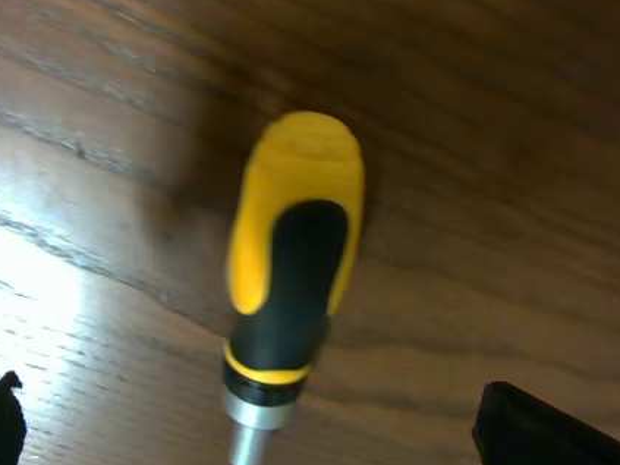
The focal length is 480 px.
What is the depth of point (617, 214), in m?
0.14
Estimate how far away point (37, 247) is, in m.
0.14
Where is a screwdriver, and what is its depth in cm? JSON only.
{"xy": [296, 228], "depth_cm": 10.2}
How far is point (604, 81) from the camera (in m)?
0.12
